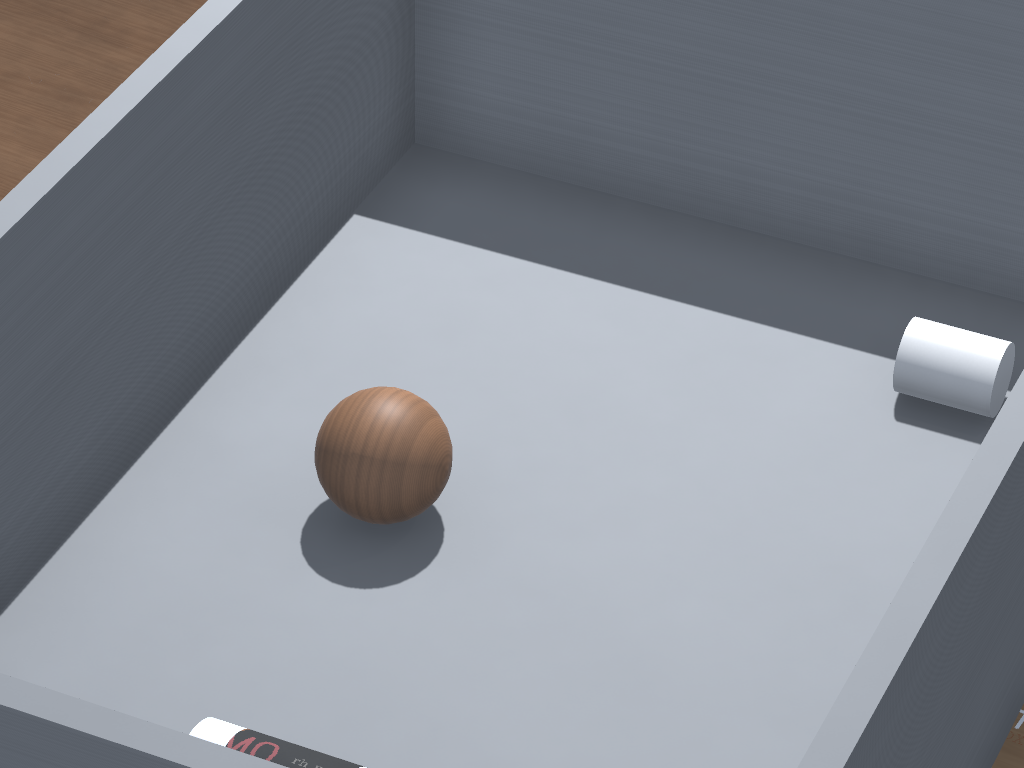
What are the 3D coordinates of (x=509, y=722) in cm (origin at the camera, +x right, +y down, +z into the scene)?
(-0.1, 13.1, 136.3)

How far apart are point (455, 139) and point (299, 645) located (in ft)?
1.193

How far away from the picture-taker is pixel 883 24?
1.545 meters

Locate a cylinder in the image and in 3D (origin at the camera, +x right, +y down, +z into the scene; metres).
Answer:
(953,367), at (0.189, -0.007, 1.509)

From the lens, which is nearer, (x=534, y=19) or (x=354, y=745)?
(x=354, y=745)

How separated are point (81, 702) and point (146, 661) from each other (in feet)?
0.882

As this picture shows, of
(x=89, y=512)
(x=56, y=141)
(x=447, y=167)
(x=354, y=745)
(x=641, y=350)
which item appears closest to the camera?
(x=354, y=745)

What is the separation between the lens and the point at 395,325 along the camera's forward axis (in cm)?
157.2

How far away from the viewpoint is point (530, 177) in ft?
5.479

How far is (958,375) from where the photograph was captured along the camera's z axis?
4.947ft

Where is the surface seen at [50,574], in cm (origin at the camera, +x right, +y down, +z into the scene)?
(-18.7, 7.7, 143.0)

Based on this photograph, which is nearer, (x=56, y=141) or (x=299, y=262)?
(x=299, y=262)

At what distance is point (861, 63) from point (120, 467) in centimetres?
37.4

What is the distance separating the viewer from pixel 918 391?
1521 mm

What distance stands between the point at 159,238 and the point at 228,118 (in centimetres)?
6.6

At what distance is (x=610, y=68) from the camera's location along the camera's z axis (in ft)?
5.315

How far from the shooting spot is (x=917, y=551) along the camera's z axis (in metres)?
1.451

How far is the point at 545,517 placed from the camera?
1.465 meters
